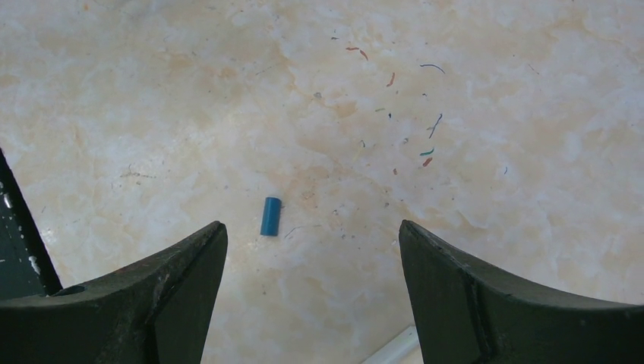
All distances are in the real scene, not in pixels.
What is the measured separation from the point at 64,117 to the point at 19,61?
80 mm

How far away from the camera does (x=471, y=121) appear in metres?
0.274

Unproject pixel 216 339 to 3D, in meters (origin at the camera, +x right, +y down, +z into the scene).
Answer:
(-0.082, 0.119, 0.251)

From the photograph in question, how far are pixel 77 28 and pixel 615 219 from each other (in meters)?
0.502

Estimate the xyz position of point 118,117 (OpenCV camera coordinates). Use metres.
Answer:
(-0.183, -0.061, 0.294)

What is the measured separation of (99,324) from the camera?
0.203ft

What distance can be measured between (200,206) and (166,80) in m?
0.123

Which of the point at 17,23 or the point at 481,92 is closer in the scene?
the point at 481,92

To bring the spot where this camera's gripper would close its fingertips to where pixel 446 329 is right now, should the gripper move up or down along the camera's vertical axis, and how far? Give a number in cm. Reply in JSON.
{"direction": "down", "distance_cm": 2.2}

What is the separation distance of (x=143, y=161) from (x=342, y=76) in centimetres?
18.8

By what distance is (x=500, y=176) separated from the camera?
263 millimetres

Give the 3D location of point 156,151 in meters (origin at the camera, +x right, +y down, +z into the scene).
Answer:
(-0.145, -0.029, 0.285)

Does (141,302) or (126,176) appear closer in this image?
(141,302)

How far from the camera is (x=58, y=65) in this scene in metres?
0.308

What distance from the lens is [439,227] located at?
0.258 meters

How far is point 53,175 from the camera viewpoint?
0.938 ft

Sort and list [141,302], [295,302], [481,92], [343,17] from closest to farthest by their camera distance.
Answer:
[141,302], [295,302], [481,92], [343,17]

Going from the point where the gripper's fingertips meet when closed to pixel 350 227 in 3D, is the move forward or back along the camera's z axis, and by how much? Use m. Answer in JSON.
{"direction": "forward", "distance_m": 0.113}

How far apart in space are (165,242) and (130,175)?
6.8 centimetres

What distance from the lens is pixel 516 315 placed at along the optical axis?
0.062m

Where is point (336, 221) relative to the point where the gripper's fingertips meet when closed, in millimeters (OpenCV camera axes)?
(16, 9, 115)

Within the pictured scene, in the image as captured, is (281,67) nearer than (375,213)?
No

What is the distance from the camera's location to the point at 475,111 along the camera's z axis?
0.275 m

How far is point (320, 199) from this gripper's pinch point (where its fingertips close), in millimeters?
119

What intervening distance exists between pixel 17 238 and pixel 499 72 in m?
0.434

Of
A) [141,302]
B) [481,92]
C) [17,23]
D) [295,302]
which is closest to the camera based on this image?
[141,302]

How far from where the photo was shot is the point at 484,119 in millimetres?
273
